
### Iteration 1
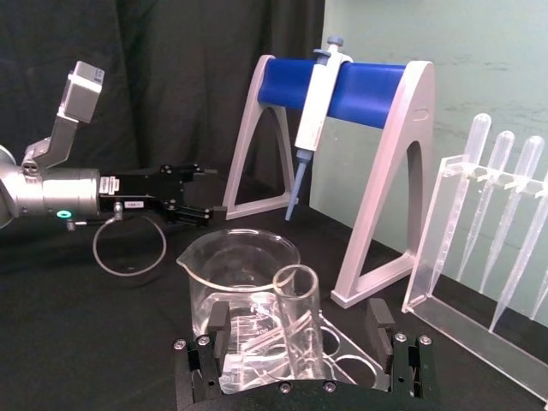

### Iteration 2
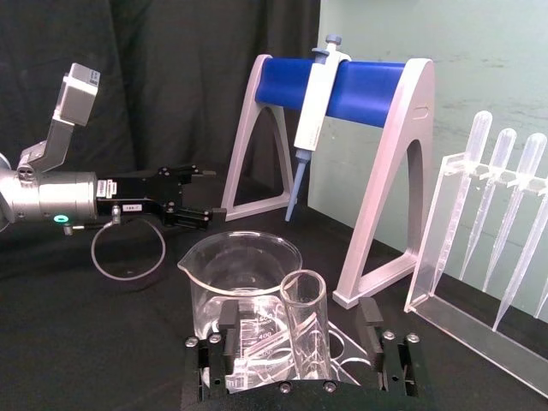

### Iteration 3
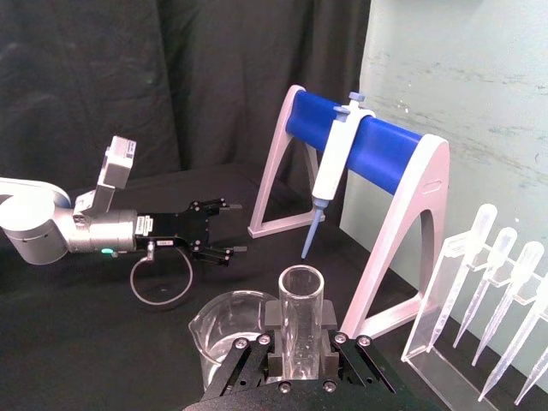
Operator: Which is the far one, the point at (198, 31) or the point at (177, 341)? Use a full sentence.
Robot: Given the point at (198, 31) and the point at (177, 341), the farther one from the lens is the point at (198, 31).
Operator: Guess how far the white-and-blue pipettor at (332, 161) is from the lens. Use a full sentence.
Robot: In camera coordinates, the white-and-blue pipettor at (332, 161) has a depth of 0.420 m.
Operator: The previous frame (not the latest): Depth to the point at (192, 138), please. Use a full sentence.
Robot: The point at (192, 138) appears at a camera distance of 0.873 m.
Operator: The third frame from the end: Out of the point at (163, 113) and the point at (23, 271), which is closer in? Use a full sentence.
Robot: The point at (163, 113) and the point at (23, 271) differ in depth, and the closer of them is the point at (23, 271).
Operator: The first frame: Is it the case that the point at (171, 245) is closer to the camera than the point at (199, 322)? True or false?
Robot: false
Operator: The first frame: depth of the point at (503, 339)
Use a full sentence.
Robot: The point at (503, 339) has a depth from the camera of 0.356 m.
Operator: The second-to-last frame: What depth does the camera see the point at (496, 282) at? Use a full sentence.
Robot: The camera is separated from the point at (496, 282) by 0.703 m.
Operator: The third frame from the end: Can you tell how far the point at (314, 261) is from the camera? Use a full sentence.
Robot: The camera is separated from the point at (314, 261) by 0.503 m.
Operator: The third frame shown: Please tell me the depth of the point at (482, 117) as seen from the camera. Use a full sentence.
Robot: The range from the camera to the point at (482, 117) is 0.666 m.
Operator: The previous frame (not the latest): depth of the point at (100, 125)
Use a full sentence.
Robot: The point at (100, 125) has a depth from the camera of 0.731 m.
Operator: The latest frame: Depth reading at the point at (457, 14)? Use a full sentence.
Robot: The distance from the camera to the point at (457, 14) is 0.659 m.
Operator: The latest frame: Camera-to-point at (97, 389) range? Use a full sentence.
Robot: Looking through the camera, the point at (97, 389) is about 0.379 m away.
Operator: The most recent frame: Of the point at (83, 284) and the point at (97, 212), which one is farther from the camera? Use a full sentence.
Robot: Depth comparison of the point at (97, 212) and the point at (83, 284): the farther is the point at (83, 284).
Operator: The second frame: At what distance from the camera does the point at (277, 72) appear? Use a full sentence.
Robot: From the lens, the point at (277, 72) is about 0.503 m away.
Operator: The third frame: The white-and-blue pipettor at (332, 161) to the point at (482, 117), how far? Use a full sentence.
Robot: Between the white-and-blue pipettor at (332, 161) and the point at (482, 117), the distance is 0.439 m.
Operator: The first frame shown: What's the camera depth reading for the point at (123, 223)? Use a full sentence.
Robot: The distance from the camera to the point at (123, 223) is 0.555 m.
